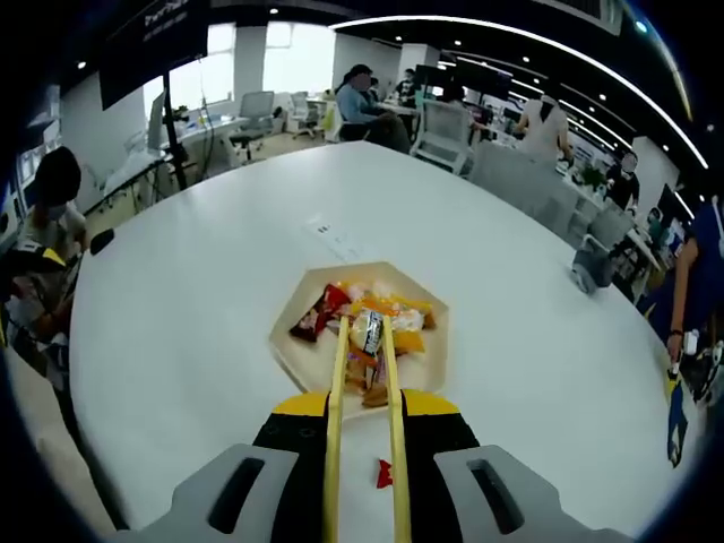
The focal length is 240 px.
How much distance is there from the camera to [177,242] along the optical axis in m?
0.37

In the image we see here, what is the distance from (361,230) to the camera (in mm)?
449

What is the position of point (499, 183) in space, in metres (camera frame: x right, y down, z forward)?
(0.503, -0.364, 0.753)

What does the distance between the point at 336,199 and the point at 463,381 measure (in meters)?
0.45

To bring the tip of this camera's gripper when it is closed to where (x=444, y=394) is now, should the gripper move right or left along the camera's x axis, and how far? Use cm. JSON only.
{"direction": "right", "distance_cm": 7.9}

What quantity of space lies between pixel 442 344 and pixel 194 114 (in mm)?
2877

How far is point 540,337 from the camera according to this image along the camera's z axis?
0.31m

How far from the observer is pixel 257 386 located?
0.745 feet

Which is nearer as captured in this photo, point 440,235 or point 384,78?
point 440,235

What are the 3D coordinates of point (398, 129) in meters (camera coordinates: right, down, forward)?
(0.325, -1.513, 2.053)

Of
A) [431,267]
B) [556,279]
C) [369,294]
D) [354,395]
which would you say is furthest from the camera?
[556,279]

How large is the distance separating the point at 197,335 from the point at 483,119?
2847 mm

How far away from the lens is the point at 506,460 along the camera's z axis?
45mm

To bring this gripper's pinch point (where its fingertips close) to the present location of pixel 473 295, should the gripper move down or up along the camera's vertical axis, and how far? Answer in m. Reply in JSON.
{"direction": "up", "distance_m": 0.029}

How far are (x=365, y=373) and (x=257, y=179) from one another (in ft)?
1.97

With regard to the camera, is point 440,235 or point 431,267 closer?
point 431,267

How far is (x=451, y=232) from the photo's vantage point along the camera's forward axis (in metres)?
0.49

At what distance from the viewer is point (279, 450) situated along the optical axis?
0.172 feet

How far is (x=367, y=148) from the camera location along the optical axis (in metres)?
0.87

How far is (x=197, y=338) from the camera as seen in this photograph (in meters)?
0.25

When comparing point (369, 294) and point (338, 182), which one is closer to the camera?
point (369, 294)

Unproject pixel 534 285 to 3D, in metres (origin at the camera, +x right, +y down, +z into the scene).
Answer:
(0.344, 0.012, 0.403)

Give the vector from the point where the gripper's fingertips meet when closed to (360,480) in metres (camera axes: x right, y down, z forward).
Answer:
(-0.017, 0.139, 0.044)

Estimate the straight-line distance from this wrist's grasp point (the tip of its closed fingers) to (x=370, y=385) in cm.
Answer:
11.6

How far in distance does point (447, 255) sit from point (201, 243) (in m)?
0.47

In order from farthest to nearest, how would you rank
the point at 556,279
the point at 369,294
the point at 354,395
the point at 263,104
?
the point at 263,104 > the point at 556,279 > the point at 369,294 > the point at 354,395

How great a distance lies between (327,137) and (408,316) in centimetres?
418.9
